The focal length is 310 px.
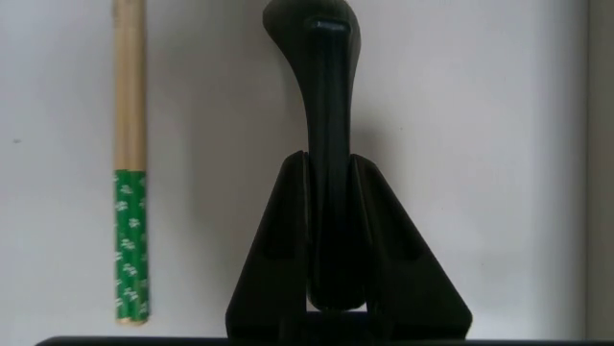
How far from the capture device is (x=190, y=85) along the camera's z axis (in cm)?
14.6

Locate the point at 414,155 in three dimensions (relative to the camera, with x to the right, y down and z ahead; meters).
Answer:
(0.053, -0.008, 0.151)

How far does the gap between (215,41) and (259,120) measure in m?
0.042

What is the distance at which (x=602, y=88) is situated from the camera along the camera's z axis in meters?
0.150

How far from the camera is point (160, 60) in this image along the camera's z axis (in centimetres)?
14.5

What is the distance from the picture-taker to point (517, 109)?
0.152m

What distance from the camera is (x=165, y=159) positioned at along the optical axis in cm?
14.5

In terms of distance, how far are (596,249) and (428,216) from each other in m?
0.084

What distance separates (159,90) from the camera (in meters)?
0.145

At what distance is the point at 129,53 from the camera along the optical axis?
14.2cm

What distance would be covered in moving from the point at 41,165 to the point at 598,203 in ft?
0.864

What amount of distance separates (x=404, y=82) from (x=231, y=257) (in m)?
0.117

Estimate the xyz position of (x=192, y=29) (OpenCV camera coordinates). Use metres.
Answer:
(-0.053, -0.067, 0.146)

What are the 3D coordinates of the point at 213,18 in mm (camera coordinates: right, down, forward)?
(-43, -72, 146)

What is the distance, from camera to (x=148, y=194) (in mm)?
145

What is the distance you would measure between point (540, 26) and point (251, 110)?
14.8cm

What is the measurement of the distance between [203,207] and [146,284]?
44 millimetres

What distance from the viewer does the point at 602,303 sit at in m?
0.148
